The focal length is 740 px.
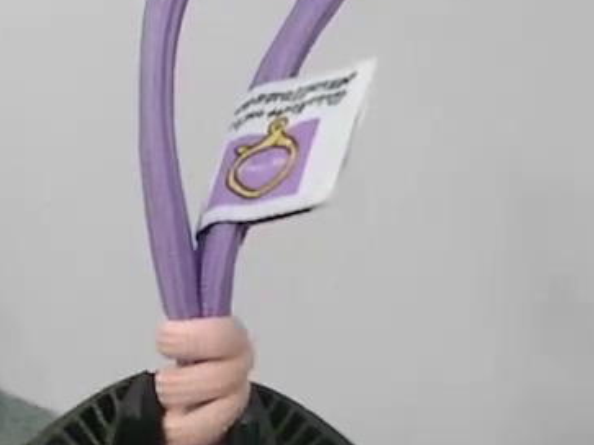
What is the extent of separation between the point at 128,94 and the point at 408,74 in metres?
0.17

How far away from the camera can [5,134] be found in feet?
1.63

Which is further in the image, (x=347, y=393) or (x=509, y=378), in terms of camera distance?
(x=347, y=393)

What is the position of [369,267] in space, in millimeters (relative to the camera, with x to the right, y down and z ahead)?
(41, 26, 421)

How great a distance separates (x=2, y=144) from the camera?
501mm

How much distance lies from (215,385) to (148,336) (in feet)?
1.34

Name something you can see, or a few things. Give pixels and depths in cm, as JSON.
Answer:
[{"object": "purple loop strap", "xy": [231, 54], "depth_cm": 41.9}]

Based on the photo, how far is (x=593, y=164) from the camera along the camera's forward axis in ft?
1.18

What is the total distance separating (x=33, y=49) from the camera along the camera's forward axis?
1.530 ft

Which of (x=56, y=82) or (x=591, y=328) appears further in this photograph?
(x=56, y=82)

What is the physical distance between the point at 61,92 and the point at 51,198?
76mm

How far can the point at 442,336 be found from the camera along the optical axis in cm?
41.8

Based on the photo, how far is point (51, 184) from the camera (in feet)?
1.62

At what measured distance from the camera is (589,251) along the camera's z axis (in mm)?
372

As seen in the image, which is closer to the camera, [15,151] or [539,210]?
[539,210]

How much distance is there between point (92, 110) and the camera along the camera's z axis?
46.2 cm

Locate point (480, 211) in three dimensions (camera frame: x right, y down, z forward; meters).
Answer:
(0.094, -0.005, 0.386)

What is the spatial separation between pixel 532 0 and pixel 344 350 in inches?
8.59
